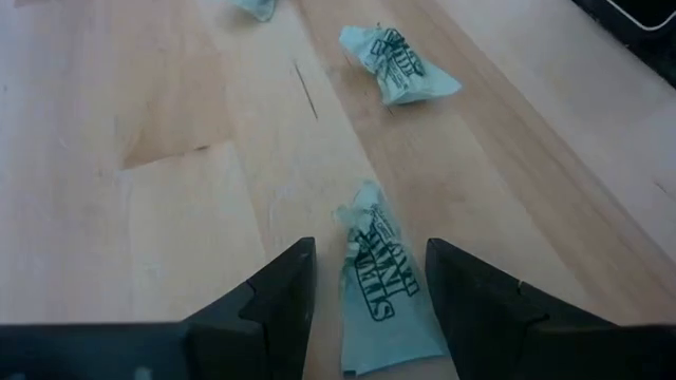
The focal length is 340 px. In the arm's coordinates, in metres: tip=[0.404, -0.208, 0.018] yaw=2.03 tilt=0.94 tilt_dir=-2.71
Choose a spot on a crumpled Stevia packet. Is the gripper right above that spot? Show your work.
Crumpled Stevia packet: pixel (382, 289)
Spot straight below the gripper: (372, 252)
Offset right in the picture ≈ 0.001 m
Offset up in the picture ≈ -0.013 m
Picture right, in the arm's axes = (cos(yaw), sin(yaw)) = (cos(2.03), sin(2.03)) = (-0.443, 0.896)
Picture up, in the arm's axes = (-sin(yaw), cos(yaw)) = (-0.896, -0.443)
Move = offset right * picture right + offset up * picture up = 0.001 * (-0.443, 0.896) + (-0.013) * (-0.896, -0.443) = (0.011, 0.007) m
New position = tip + move = (0.404, -0.208) + (0.011, 0.007) = (0.415, -0.201) m
Distance to move = sqrt(0.011^2 + 0.007^2) = 0.013 m
Lined up (within 0.02 m)? 0.013 < 0.02, so yes
